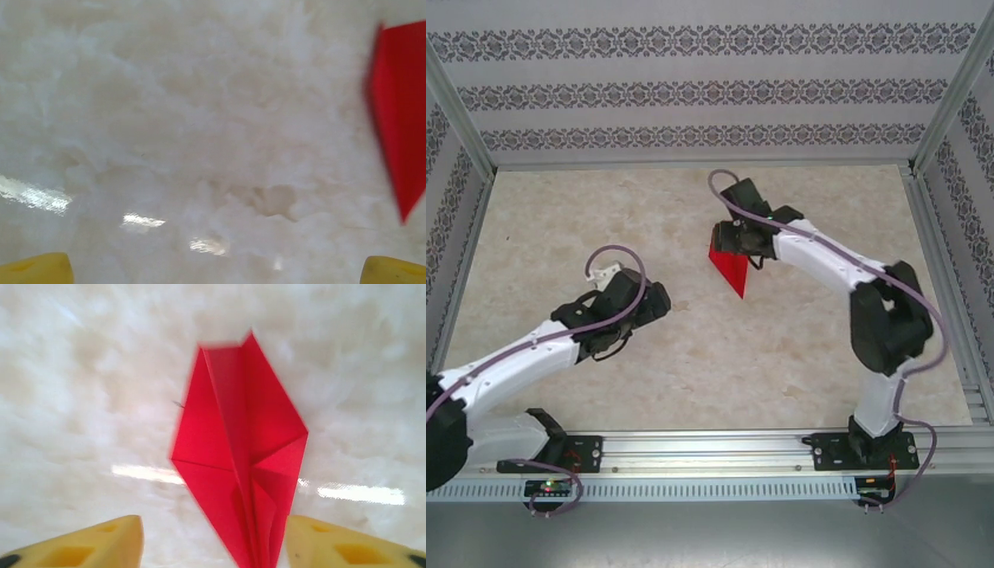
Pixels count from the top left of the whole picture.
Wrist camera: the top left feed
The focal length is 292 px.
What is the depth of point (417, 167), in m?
0.26
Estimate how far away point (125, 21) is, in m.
0.20
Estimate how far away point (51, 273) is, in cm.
8.4
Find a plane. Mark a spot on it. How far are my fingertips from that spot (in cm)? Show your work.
Where the fingertips would meet: pixel (217, 269), depth: about 9.4 cm
Plane: pixel (415, 109), depth: about 26.4 cm
Ahead = object depth - fingertip depth = 26.4 - 9.4 = 17.0 cm
Right of the fingertips: about 18.4 cm
Down from the fingertips: about -8.4 cm
Straight-line distance = sqrt(ahead^2 + right^2 + down^2) = sqrt(17.0^2 + 18.4^2 + (-8.4)^2) = 26.4 cm
